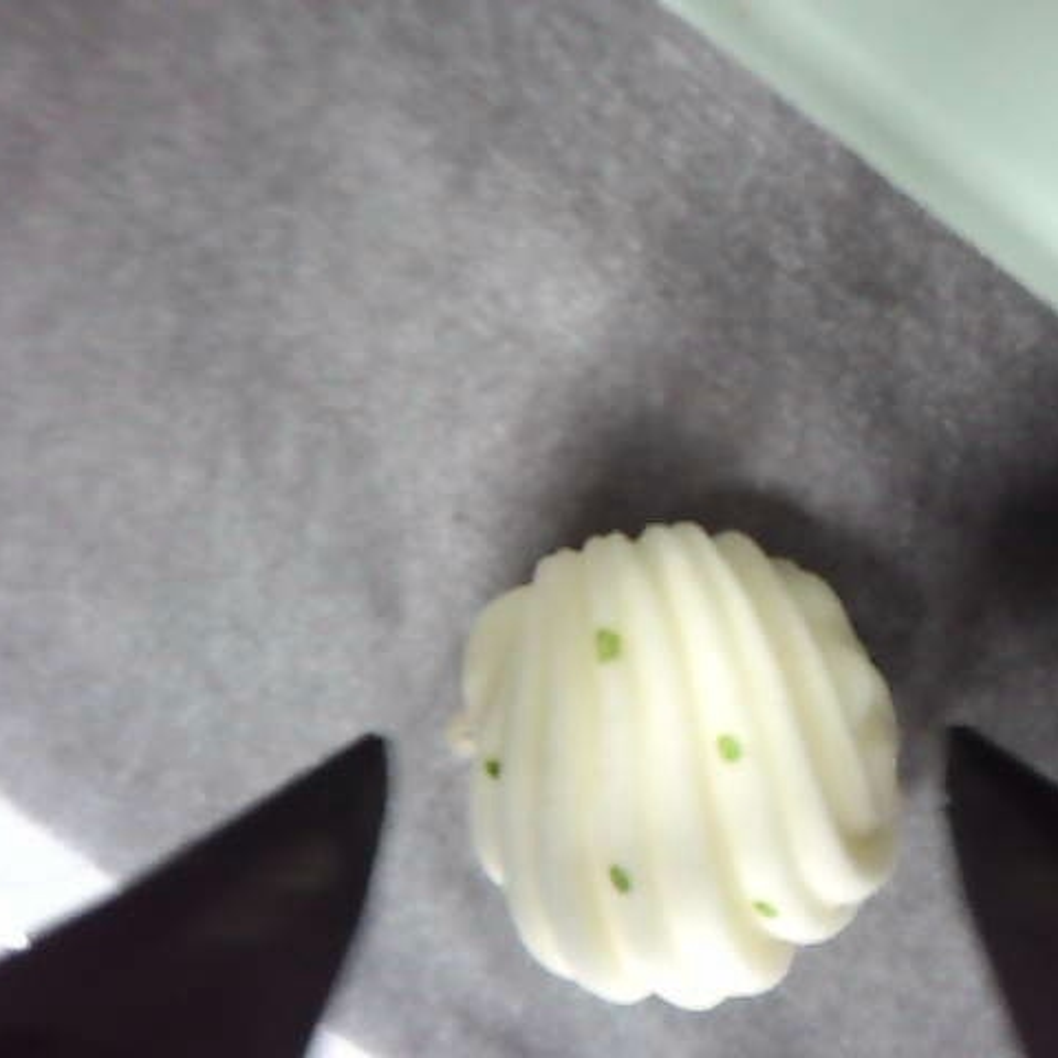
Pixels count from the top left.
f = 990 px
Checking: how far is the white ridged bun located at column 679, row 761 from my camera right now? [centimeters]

10.2 centimeters

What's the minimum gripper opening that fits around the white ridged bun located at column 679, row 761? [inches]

2.0 inches

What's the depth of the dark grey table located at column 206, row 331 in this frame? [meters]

0.130 meters

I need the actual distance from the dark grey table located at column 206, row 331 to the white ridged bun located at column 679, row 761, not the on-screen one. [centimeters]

8.4 centimeters

